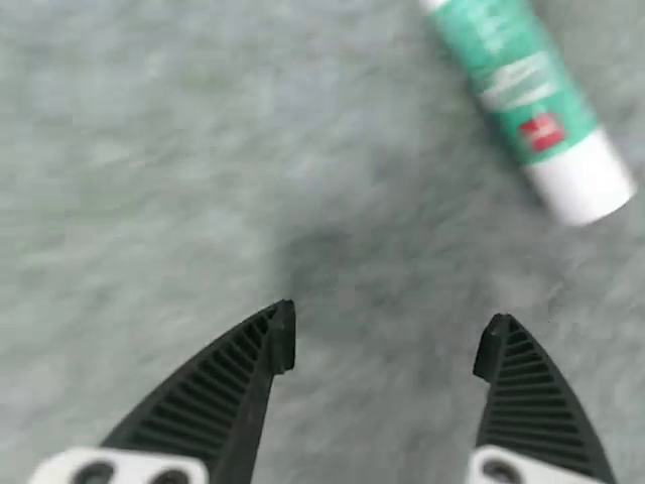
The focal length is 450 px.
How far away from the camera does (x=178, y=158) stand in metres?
0.125

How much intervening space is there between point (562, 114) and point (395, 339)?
78 mm

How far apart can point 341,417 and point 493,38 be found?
0.115 metres

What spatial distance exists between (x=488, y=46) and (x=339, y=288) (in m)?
0.077

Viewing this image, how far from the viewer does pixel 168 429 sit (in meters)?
0.084

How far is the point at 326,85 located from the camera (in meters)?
0.128

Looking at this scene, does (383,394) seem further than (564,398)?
Yes

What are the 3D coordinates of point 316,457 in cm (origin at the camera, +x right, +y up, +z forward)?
(-0.5, -6.5, 13.9)

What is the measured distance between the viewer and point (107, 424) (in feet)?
0.427

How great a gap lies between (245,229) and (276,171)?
0.019 m

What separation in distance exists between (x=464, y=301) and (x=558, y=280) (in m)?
0.031

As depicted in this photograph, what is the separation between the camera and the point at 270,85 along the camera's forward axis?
126 mm

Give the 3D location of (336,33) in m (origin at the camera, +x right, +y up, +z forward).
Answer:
(0.001, 0.058, 0.127)

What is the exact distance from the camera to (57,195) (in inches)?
4.78

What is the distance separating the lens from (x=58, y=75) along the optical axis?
0.390 feet

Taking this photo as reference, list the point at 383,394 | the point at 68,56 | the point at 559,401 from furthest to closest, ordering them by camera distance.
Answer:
the point at 383,394, the point at 68,56, the point at 559,401

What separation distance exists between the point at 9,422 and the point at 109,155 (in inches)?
3.14

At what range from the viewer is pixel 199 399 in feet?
0.302

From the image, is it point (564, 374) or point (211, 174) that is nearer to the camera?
point (211, 174)

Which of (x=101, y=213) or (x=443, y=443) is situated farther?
(x=443, y=443)

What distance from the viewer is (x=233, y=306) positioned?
13.1 cm

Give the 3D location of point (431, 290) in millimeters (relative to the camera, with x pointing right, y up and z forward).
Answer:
(30, -15, 138)

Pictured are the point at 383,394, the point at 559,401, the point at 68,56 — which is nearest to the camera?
the point at 559,401
